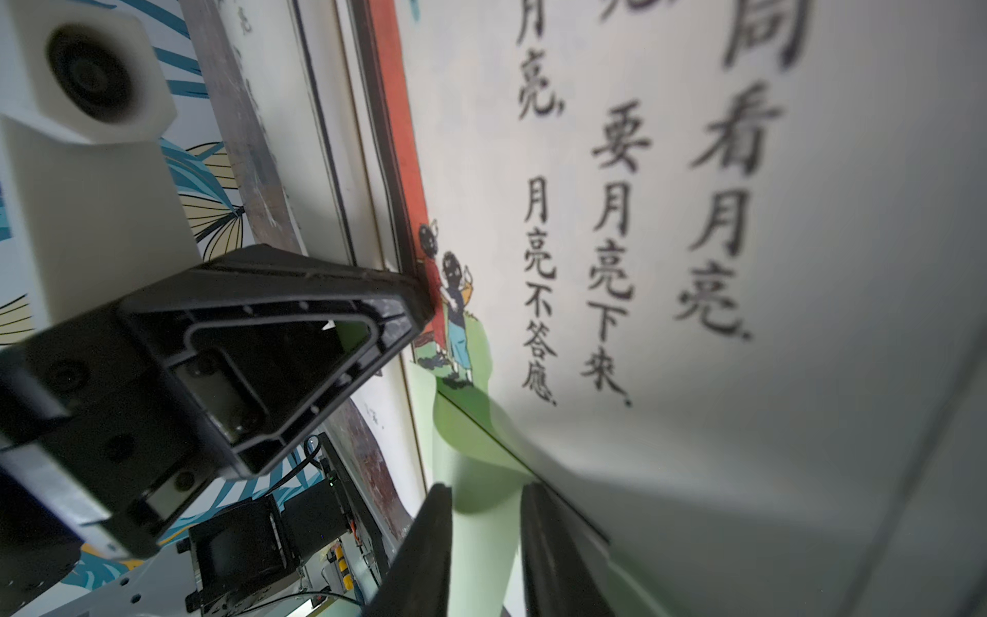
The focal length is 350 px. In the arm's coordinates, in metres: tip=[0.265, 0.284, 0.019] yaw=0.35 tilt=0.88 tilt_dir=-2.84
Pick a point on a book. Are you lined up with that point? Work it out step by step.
Book: at (479, 454)
Going straight down, the gripper lands at: (498, 492)
Gap right in the picture ≈ -0.009 m
Gap up in the picture ≈ 0.005 m
Picture right, in the arm's axes = (cos(yaw), sin(yaw)) = (cos(0.35), sin(0.35)) = (0.939, 0.343)
Picture up, in the arm's axes = (-sin(yaw), cos(yaw)) = (-0.343, 0.939)
Move = gap right * picture right + gap up * picture up = -0.009 * (0.939, 0.343) + 0.005 * (-0.343, 0.939) = (-0.010, 0.002) m
Goal = tip + move = (0.265, 0.284) + (-0.010, 0.002) = (0.255, 0.286) m
Length of the move = sqrt((-0.010)^2 + 0.002^2) = 0.010 m
Lined up (within 0.02 m)? 0.010 < 0.02, so yes
